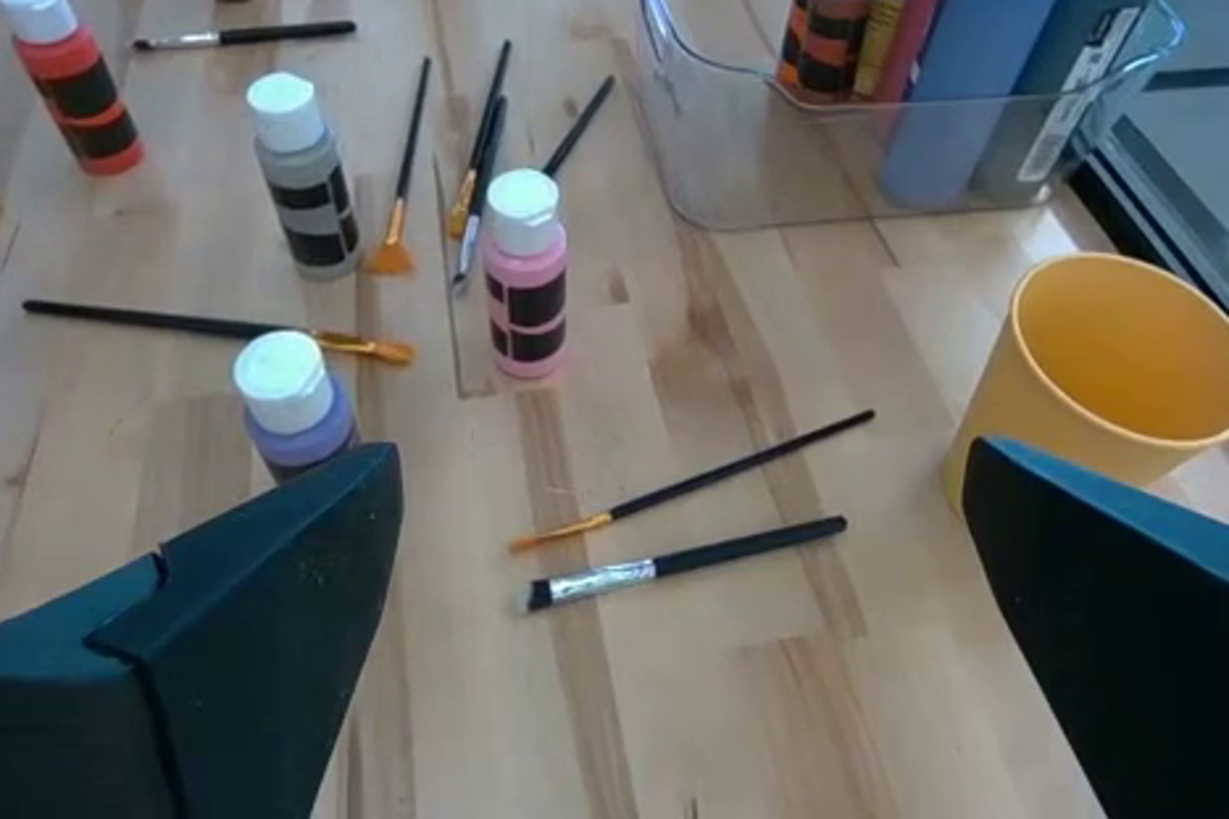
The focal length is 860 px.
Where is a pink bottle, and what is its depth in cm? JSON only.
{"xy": [527, 256], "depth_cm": 33.0}
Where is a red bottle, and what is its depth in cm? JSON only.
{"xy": [59, 51], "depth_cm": 39.9}
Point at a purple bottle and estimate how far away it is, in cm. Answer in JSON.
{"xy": [298, 409], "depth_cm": 26.7}
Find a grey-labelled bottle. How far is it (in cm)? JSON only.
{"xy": [298, 156], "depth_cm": 36.2}
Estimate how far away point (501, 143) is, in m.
0.486
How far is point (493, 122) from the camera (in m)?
0.491
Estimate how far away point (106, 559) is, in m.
0.325
